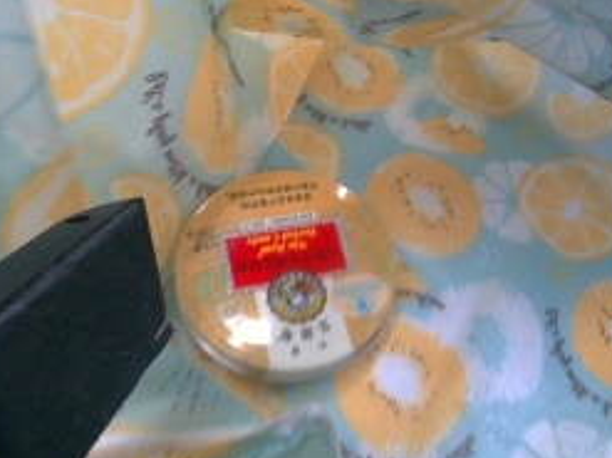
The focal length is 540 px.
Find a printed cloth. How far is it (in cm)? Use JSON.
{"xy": [528, 117], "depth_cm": 25.0}
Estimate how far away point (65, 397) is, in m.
0.063
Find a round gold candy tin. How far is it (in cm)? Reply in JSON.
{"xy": [283, 248], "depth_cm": 17.2}
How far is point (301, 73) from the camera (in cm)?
23.0
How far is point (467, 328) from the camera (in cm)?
19.7
